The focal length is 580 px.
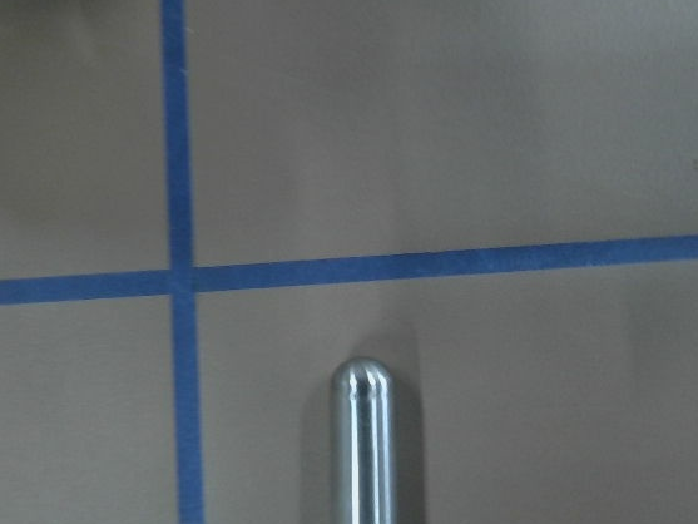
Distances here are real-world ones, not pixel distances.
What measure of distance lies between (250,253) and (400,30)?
0.108m

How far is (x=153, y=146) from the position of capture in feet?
0.758

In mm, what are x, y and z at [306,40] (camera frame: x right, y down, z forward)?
(-17, -88, 235)

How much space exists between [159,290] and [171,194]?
3.8 cm

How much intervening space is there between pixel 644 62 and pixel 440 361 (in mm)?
145

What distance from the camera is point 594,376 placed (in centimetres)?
22.6

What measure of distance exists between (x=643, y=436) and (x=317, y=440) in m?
0.125

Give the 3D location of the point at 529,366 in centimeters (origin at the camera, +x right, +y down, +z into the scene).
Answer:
(7.0, 4.1, 22.6)

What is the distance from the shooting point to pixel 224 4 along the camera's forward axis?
23.5cm

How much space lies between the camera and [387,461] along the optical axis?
0.209 m

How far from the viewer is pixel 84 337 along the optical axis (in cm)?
22.5

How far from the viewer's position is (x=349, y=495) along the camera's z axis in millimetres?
208

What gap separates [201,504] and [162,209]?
0.115 meters

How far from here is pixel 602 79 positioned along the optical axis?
0.771 feet

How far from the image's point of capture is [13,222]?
0.228 metres

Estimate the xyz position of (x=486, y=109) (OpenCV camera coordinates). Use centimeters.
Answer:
(5.5, -6.0, 23.4)

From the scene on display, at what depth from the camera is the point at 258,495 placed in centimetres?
22.1

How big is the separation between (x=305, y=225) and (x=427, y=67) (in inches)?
3.15
